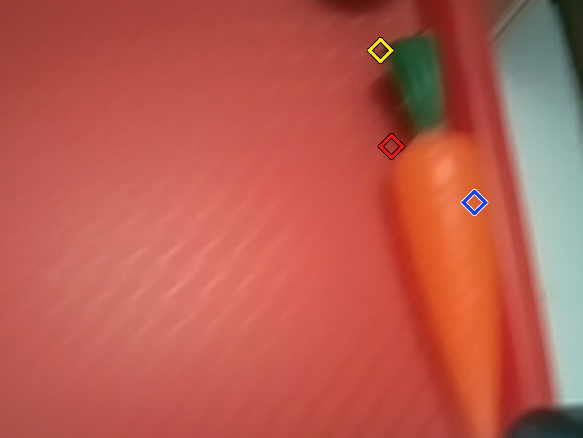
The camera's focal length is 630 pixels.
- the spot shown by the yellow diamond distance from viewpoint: 249 millimetres
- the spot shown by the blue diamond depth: 214 millimetres
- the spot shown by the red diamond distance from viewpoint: 241 millimetres
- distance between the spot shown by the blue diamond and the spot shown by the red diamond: 42 millimetres
